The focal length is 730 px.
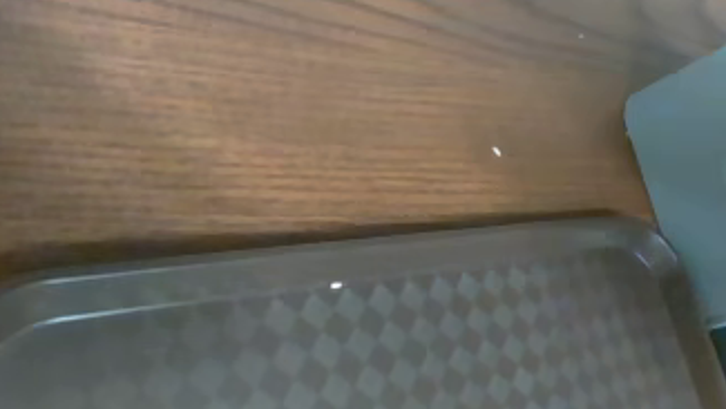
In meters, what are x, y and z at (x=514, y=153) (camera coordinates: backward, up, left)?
(-0.431, 0.030, -0.091)

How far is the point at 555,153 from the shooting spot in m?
0.451

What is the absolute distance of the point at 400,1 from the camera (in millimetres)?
433

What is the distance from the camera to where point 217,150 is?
333 millimetres

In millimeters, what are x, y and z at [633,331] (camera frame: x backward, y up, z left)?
(-419, -76, -163)

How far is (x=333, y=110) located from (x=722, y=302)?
0.887 feet

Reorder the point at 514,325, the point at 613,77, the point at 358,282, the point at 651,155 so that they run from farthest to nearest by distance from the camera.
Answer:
the point at 613,77 → the point at 651,155 → the point at 514,325 → the point at 358,282

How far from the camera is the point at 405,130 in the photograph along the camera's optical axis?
39.3cm

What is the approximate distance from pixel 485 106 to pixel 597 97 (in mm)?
110

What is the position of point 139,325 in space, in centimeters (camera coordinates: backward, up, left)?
(-28.1, -4.6, 8.4)

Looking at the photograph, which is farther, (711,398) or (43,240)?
(711,398)

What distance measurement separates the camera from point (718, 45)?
2.051 ft

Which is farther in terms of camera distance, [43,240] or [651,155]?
[651,155]

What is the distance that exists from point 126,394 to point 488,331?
17.8 cm

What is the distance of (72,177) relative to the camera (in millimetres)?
295

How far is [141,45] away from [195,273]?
0.354ft

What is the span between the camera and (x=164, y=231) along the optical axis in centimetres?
30.5

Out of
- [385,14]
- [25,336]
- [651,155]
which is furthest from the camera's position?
[651,155]

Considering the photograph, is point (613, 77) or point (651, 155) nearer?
point (651, 155)

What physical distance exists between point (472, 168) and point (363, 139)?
7.0 cm

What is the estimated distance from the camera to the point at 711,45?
620mm

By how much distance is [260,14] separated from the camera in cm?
37.5

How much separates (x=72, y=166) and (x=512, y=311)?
0.221 m
